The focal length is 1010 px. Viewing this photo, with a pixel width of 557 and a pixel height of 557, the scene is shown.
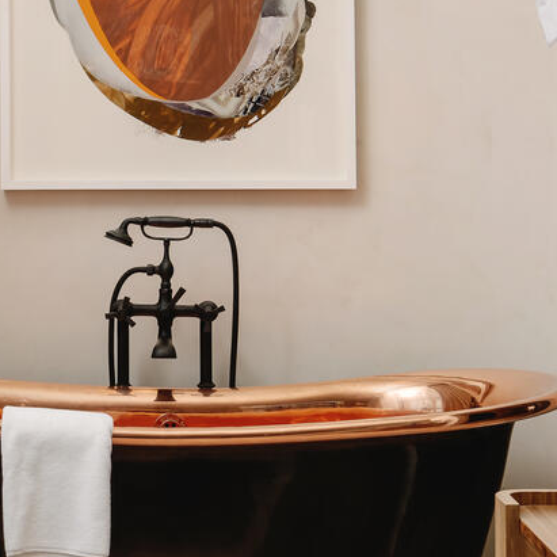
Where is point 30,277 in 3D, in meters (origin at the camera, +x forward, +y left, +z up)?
(2.62, 0.65, 0.00)

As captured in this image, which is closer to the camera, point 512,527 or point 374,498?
point 512,527

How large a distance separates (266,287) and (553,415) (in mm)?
817

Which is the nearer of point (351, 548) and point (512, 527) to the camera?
point (512, 527)

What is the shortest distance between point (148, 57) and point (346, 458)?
1184 mm

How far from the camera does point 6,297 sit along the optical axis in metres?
2.61

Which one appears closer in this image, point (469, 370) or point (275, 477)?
point (275, 477)

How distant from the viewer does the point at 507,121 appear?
273 centimetres

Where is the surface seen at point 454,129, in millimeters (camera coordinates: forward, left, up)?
(2719, -465, 397)

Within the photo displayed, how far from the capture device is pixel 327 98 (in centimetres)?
266

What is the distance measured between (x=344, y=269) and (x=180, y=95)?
0.63 meters

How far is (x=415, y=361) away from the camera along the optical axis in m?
2.73

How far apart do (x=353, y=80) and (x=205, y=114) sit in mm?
397

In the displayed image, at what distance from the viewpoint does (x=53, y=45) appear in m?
2.57

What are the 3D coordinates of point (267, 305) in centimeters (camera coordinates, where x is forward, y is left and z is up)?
(268, 3, -7)

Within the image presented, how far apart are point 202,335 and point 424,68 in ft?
3.04

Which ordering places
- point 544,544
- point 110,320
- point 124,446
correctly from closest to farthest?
1. point 544,544
2. point 124,446
3. point 110,320

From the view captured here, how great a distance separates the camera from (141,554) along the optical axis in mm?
1998

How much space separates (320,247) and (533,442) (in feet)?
2.45

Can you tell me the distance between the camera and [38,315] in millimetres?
2620

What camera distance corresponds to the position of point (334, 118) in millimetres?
2664

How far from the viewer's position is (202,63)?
8.57ft

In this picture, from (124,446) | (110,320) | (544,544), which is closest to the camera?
(544,544)
